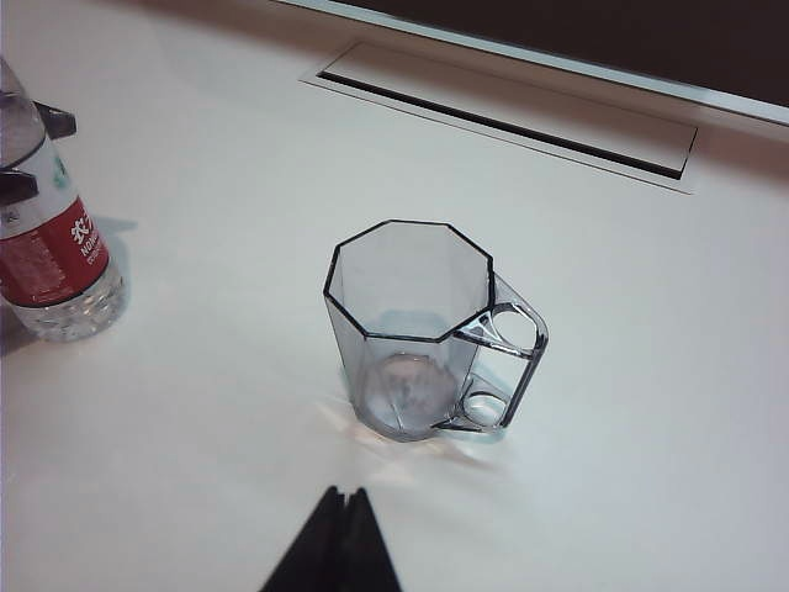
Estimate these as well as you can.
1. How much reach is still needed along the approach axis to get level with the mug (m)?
In the gripper's forward direction, the gap from the tips to the mug measures 0.206 m.
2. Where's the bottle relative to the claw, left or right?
To center on the bottle, the arm must translate left.
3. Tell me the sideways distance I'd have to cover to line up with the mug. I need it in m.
The TCP must translate sideways to align with the mug, by 0.008 m right.
